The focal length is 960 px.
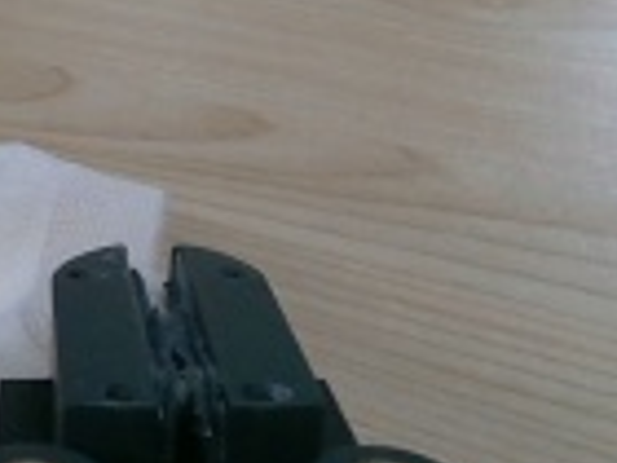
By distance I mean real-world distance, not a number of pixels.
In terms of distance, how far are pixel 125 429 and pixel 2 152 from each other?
0.270ft

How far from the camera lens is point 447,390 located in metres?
0.18

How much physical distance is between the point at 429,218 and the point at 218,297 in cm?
11.2

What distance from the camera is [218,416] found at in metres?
0.08

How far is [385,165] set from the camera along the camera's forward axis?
213mm

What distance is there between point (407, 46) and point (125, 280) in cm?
14.9

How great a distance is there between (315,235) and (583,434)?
0.200ft

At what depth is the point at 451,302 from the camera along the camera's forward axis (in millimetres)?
192

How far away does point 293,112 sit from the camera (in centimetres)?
22.2

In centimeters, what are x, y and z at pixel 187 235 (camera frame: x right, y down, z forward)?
(-2.5, 0.1, 20.1)

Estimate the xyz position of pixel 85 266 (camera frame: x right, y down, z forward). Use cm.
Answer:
(-2.4, 0.4, 10.4)

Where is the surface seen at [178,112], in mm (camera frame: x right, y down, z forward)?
(-30, -27, 222)

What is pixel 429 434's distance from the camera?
17.4 centimetres

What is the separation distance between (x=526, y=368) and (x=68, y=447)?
0.401 feet

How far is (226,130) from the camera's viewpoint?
0.22 meters

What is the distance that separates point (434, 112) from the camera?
223 millimetres

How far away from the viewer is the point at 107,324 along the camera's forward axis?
0.290 feet
